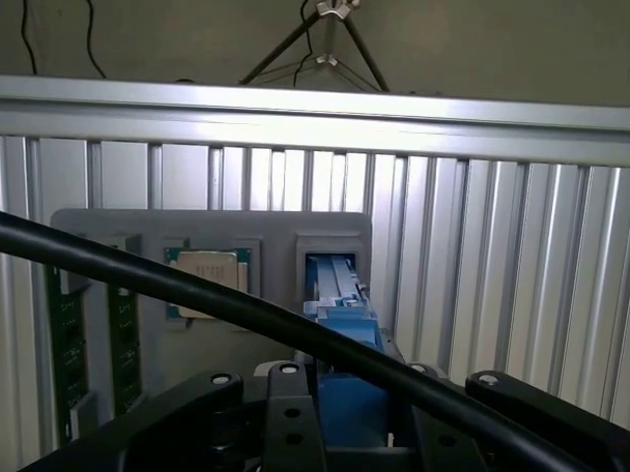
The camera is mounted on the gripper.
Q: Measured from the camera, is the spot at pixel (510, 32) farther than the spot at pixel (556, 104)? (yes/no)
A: Yes
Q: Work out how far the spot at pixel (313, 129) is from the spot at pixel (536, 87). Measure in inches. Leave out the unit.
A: 43.9
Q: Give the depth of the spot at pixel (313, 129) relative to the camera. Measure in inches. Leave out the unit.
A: 10.4
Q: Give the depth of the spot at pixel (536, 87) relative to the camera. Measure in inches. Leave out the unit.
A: 44.4
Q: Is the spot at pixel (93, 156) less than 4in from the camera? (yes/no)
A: No
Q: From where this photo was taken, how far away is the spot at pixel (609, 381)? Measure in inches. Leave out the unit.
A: 11.3
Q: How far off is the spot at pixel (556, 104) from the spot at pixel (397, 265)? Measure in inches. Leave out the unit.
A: 5.8
